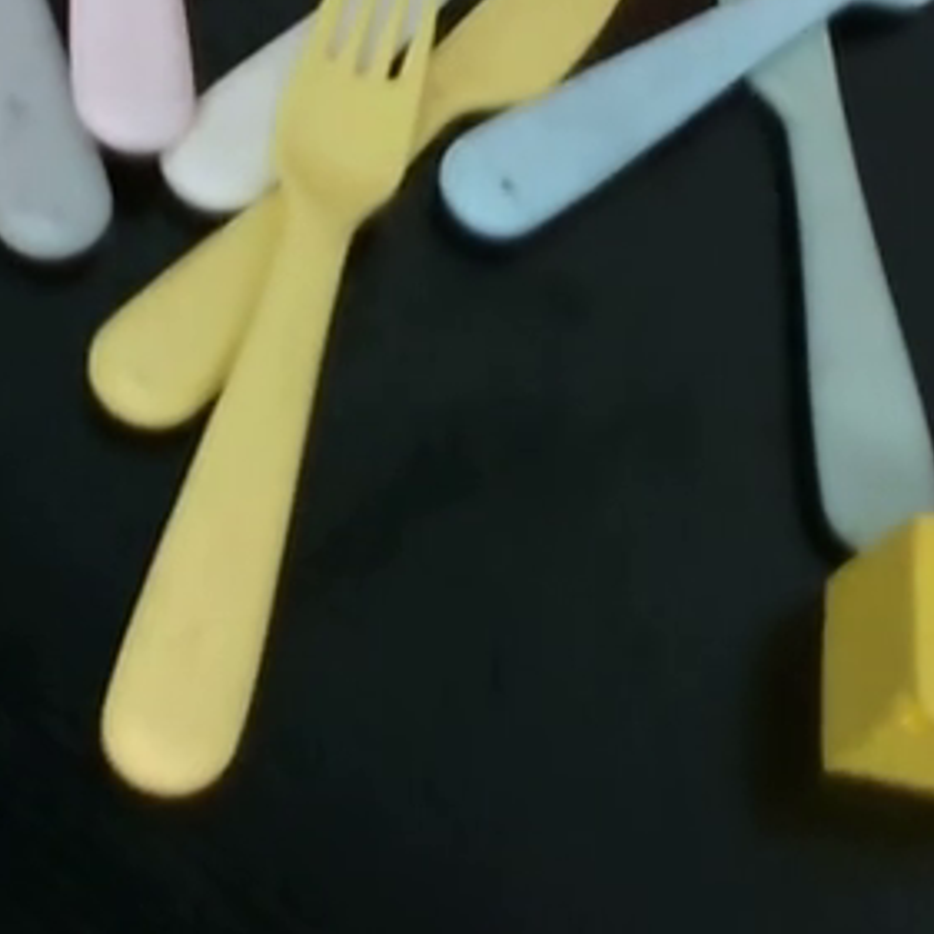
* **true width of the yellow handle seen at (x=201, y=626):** 0.019 metres
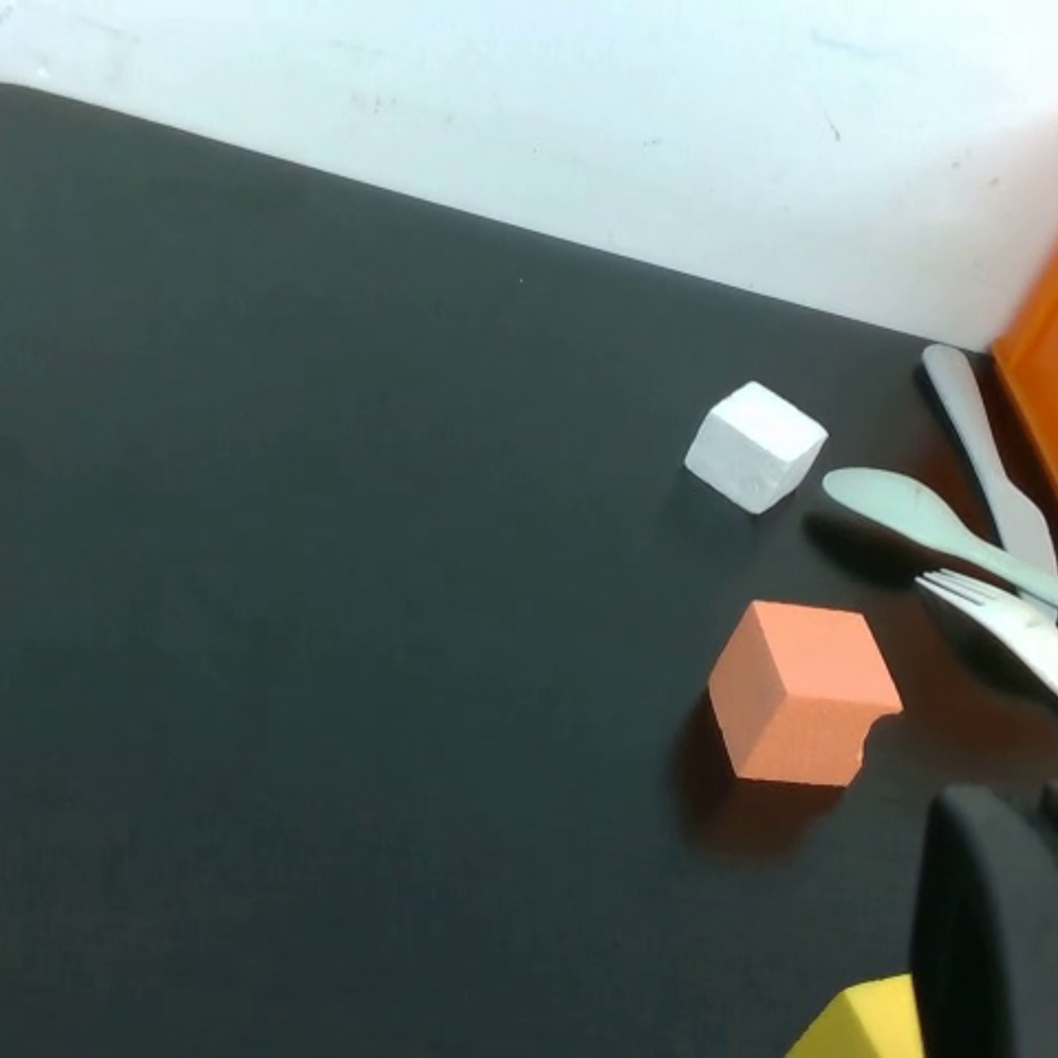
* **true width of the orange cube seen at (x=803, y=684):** 0.058 metres
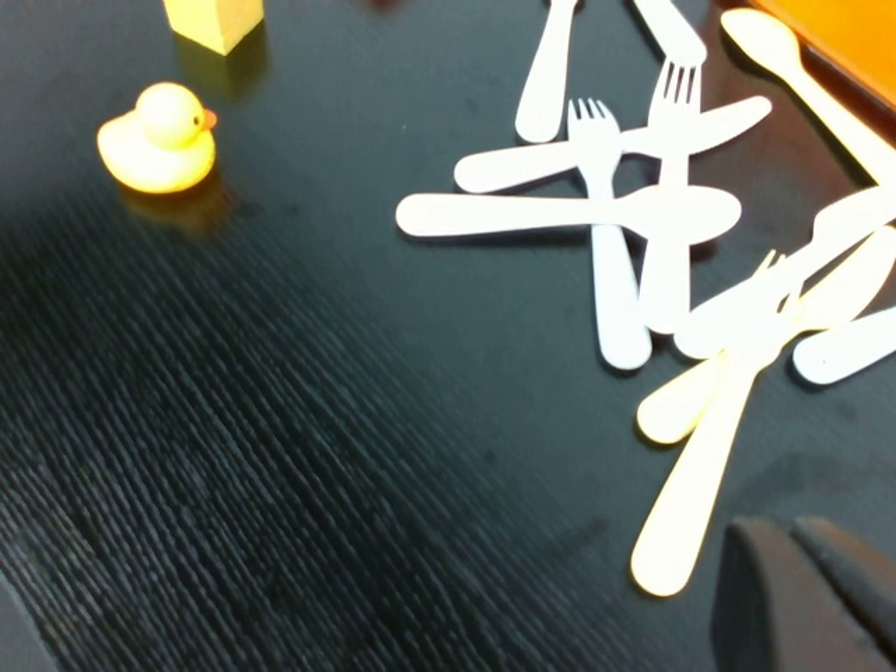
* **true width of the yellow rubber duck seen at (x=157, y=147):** 0.050 metres
